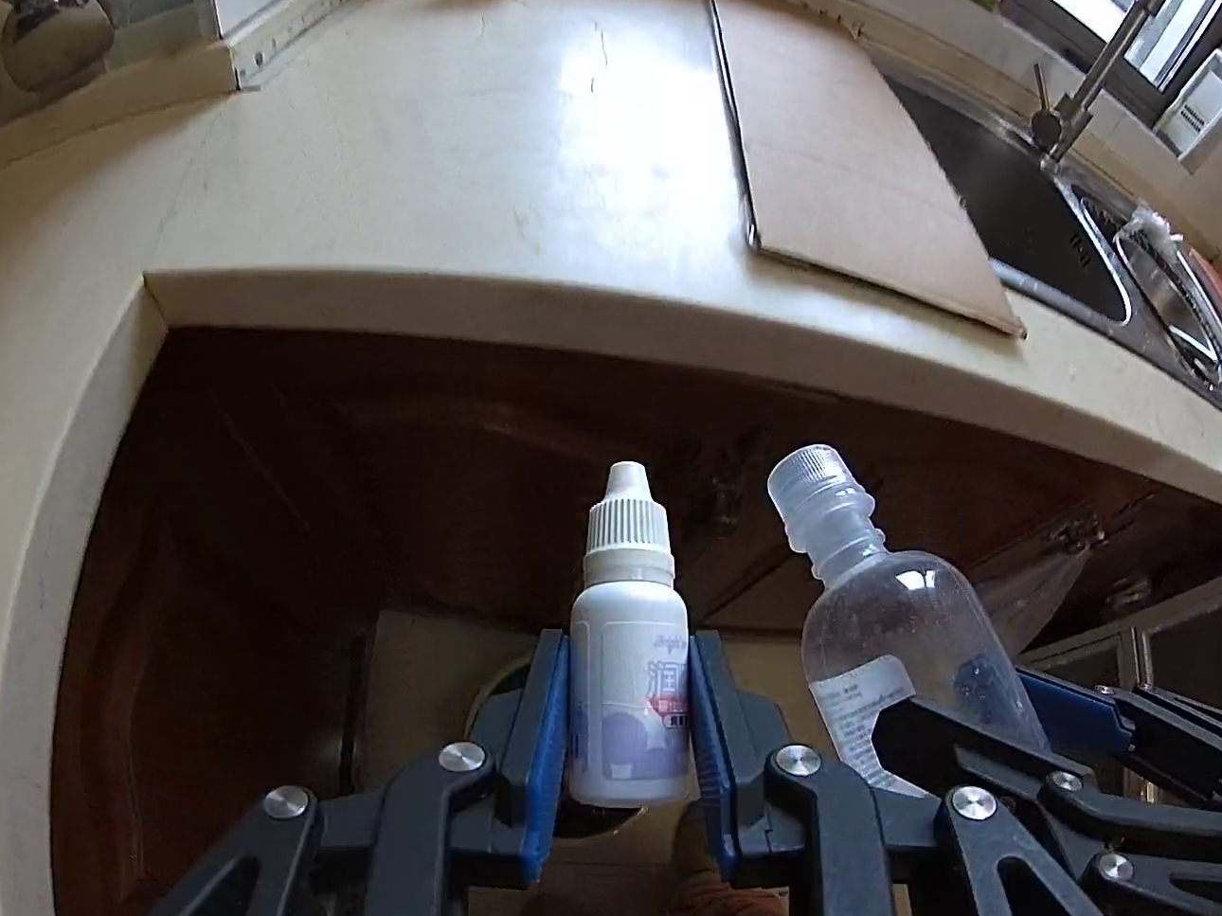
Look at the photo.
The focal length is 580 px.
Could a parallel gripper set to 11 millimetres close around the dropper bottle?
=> no
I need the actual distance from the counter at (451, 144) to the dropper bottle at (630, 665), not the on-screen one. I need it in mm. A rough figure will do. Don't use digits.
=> two hundred sixty-three millimetres
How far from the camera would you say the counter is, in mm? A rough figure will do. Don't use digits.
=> two hundred forty-two millimetres
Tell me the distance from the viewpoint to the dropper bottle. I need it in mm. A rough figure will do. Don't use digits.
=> one hundred two millimetres
